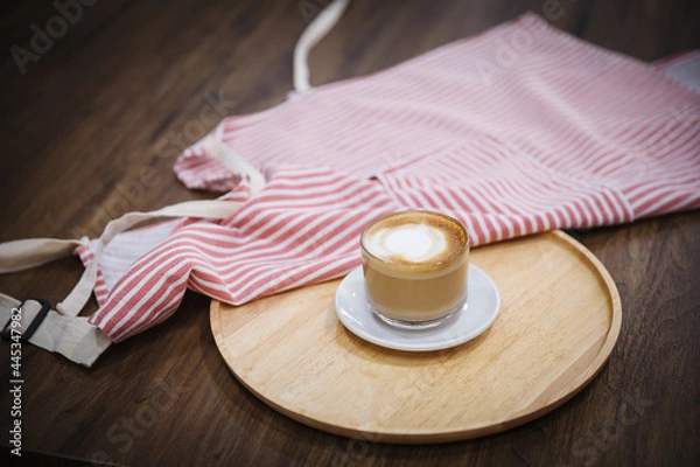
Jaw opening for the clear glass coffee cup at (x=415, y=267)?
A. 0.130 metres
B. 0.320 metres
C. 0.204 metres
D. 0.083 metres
D
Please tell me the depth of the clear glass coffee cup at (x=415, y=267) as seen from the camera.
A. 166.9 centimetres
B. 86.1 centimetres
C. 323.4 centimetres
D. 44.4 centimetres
B
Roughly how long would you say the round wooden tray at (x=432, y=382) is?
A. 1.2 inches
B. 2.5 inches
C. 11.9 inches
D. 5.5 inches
C
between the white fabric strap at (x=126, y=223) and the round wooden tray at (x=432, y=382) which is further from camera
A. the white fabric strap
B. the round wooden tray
A
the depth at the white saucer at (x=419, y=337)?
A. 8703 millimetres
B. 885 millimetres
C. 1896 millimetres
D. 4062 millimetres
B
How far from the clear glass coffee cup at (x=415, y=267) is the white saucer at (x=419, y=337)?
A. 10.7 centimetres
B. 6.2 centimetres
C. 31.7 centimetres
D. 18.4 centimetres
B
